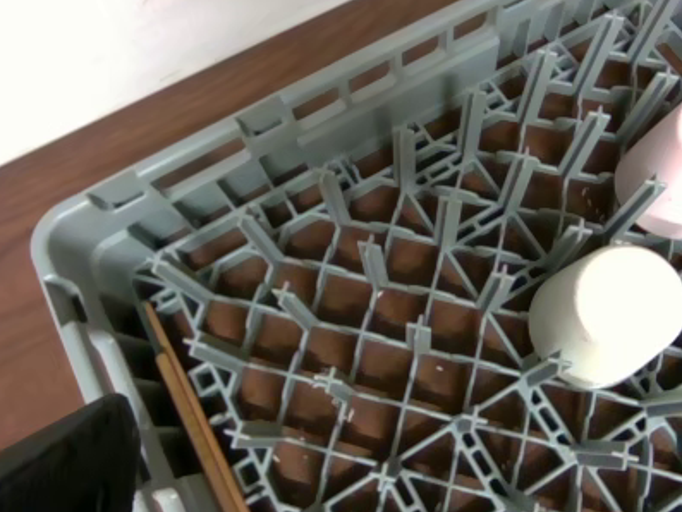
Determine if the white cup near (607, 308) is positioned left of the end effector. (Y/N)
N
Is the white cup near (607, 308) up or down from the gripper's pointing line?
down
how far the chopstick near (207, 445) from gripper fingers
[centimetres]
about 28.7 centimetres
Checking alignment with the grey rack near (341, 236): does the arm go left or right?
left
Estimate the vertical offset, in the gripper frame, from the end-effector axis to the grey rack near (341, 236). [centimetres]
down by 9.4 centimetres
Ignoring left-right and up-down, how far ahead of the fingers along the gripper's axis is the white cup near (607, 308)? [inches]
about 6.6 inches
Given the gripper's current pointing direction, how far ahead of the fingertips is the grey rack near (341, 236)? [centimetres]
about 29.1 centimetres
